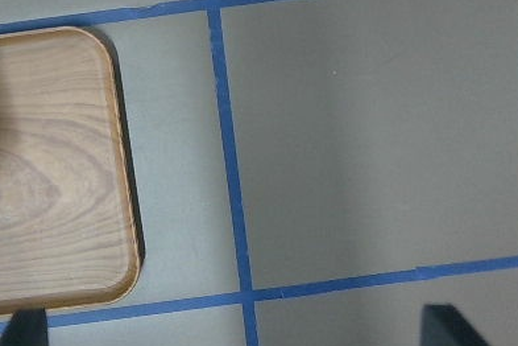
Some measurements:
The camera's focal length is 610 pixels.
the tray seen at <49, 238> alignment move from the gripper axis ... 4.9 inches left, 3.5 inches down
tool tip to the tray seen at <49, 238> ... 14.2 inches
